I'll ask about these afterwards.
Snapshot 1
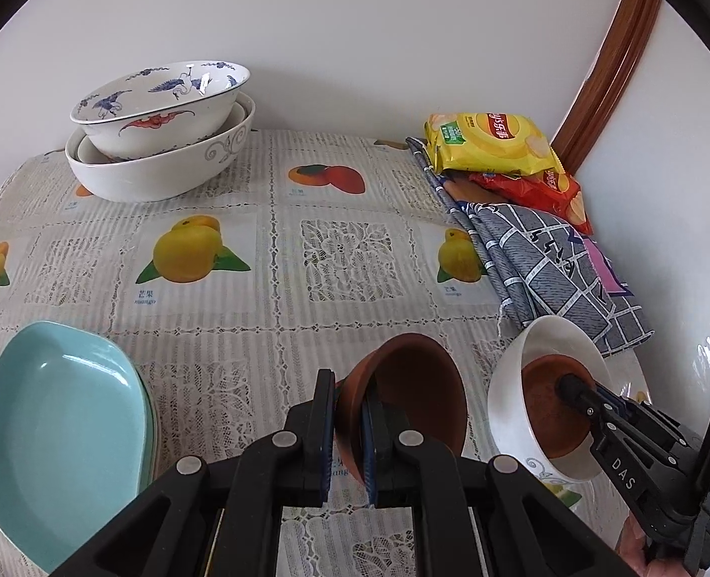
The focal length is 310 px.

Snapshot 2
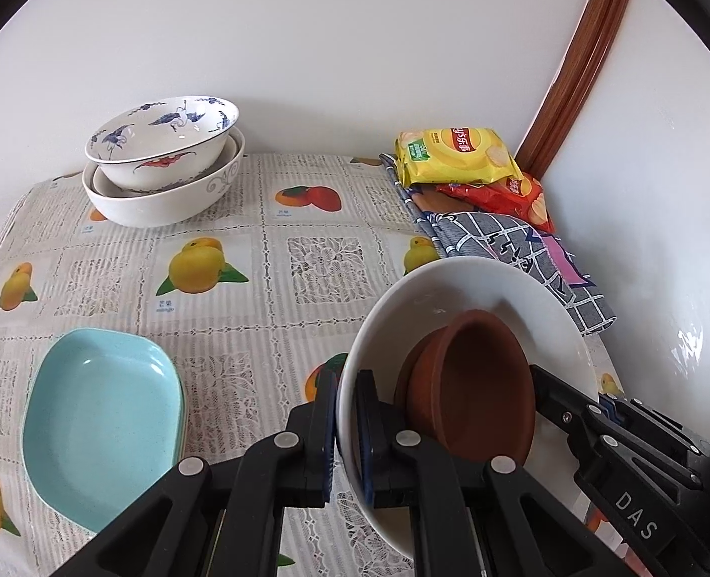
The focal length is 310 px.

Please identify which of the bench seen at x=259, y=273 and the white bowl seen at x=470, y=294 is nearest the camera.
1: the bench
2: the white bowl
2
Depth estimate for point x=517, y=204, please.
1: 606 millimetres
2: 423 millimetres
2
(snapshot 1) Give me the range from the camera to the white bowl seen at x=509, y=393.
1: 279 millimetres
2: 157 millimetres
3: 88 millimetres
2
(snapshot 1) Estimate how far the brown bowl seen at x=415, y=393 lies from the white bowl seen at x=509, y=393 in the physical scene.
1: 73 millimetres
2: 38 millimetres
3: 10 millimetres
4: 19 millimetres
1
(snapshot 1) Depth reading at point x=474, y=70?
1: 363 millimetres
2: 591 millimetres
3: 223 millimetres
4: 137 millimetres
1
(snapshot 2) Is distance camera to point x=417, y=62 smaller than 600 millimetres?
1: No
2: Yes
2
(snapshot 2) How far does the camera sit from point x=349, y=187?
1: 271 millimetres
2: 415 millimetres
2
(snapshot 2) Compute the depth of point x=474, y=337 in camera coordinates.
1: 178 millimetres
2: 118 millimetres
2
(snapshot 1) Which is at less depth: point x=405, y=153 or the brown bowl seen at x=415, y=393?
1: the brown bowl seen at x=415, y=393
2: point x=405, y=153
1
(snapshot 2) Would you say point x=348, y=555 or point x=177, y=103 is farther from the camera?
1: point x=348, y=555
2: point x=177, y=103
2
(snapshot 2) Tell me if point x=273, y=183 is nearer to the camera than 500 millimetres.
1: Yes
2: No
1
